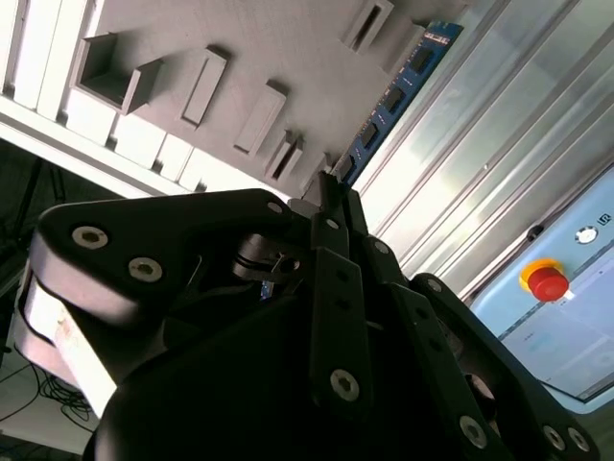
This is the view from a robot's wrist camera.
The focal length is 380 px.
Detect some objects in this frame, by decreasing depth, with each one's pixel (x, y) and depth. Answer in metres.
grey rectangular block: [284, 159]; 0.295 m
grey rectangular block: [197, 104]; 0.276 m
grey rectangular block: [268, 108]; 0.276 m
grey rectangular block: [414, 34]; 0.245 m
grey rectangular block: [369, 19]; 0.244 m

